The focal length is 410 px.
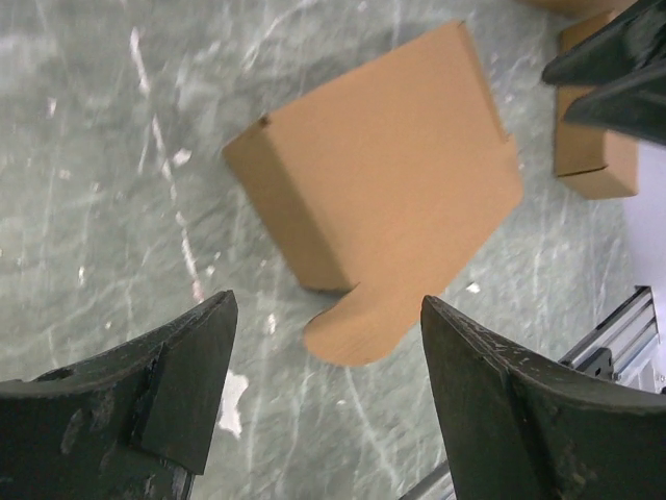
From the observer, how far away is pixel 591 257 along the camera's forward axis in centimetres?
49.5

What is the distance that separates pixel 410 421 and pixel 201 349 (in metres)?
0.229

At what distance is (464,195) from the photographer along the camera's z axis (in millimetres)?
265

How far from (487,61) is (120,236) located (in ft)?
1.159

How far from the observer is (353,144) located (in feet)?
0.687

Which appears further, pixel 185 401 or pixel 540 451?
pixel 185 401

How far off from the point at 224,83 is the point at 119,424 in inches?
7.72

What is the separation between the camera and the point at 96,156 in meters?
0.186

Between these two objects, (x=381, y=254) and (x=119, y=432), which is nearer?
(x=119, y=432)

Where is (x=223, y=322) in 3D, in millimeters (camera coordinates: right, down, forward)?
(-36, 23, 134)

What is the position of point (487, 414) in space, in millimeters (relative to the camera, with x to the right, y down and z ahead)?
(34, 36, 89)

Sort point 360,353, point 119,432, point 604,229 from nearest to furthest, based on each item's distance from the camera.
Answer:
point 119,432 < point 360,353 < point 604,229

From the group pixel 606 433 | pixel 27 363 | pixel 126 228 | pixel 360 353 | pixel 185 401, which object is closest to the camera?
pixel 606 433

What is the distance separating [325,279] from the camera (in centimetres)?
21.9

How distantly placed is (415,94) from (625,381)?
20.53 inches

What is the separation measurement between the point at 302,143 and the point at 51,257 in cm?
12.1

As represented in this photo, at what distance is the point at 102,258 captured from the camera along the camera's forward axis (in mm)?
186

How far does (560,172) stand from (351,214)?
34.1 cm

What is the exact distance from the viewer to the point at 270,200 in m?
0.213

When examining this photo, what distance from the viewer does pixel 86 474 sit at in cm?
6.7

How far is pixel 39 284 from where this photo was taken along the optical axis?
17.2 cm

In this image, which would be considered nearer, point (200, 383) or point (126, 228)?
point (200, 383)

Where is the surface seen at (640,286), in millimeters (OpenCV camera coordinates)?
(474, 53, 618)
